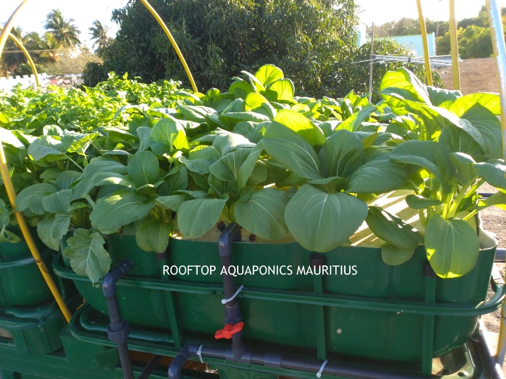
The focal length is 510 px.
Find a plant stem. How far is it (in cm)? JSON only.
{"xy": [460, 198], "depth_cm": 127.7}
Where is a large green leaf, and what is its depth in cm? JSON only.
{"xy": [323, 217], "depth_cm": 114.7}
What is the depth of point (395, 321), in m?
1.298
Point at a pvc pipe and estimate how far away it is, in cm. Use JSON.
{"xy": [229, 285], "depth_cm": 131.0}
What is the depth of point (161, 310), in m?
1.515
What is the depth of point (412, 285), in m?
1.260
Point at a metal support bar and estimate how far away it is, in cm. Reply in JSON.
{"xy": [428, 321], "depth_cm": 124.9}
